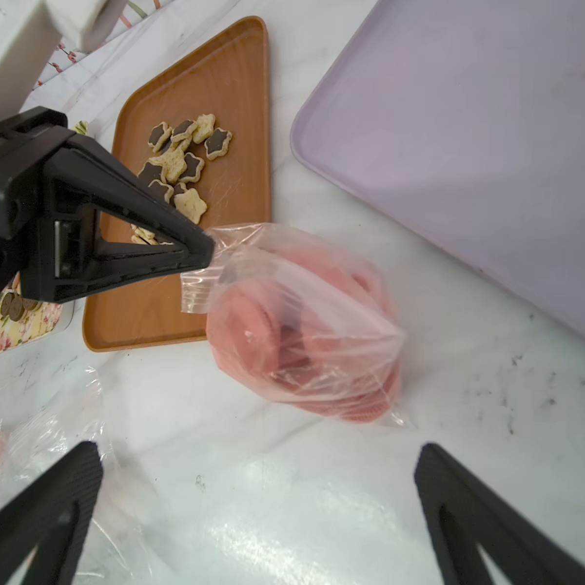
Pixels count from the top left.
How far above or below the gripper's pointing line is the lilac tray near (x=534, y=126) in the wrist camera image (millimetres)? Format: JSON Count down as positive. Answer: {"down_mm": -78}
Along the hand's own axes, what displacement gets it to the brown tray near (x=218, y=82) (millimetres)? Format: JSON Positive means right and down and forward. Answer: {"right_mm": -45, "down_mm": -108, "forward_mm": 337}
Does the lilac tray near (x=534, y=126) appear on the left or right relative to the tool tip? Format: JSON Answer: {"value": "right"}
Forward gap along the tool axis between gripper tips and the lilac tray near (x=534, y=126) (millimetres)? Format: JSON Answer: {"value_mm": 137}
